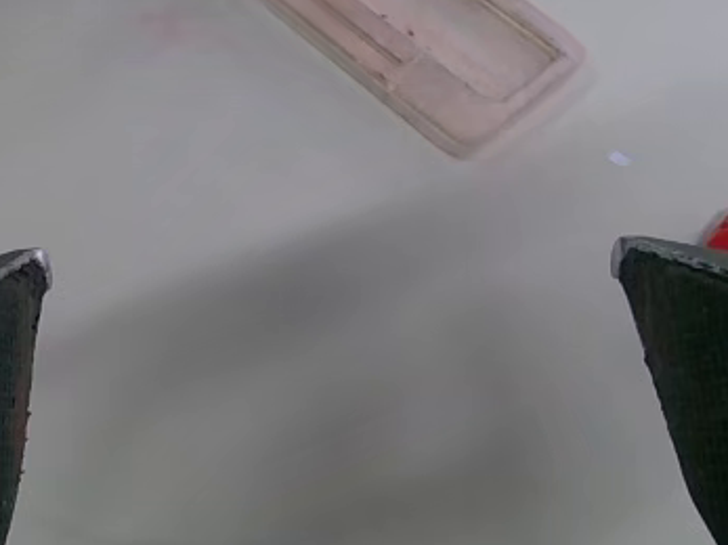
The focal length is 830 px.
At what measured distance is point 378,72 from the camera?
0.232m

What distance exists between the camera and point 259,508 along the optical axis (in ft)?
0.537

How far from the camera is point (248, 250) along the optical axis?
0.647 feet

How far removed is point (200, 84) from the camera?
219 millimetres

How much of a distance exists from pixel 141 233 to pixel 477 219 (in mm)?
85

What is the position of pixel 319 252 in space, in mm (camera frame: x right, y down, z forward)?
(-11, -5, 202)

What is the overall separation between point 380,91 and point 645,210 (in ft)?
0.250

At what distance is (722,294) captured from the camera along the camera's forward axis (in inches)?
3.34

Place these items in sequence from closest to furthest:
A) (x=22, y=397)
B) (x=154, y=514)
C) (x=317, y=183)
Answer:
(x=22, y=397), (x=154, y=514), (x=317, y=183)

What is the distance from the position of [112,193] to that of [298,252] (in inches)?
1.87

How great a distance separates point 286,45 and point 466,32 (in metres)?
0.053

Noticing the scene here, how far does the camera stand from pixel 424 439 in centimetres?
17.7

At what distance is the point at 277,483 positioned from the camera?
16.8cm

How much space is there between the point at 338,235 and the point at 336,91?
0.046m

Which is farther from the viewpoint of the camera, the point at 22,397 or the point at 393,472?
the point at 393,472

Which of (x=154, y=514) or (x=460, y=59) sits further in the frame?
(x=460, y=59)

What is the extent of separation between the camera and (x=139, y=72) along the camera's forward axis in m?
0.217

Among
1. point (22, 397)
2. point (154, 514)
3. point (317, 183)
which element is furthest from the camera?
point (317, 183)

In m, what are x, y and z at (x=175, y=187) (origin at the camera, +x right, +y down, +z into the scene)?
(-0.047, -0.021, 0.200)

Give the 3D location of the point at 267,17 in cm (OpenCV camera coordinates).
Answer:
(-2.8, -7.4, 23.5)

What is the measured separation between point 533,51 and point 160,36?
0.108 metres

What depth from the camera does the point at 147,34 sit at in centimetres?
22.5
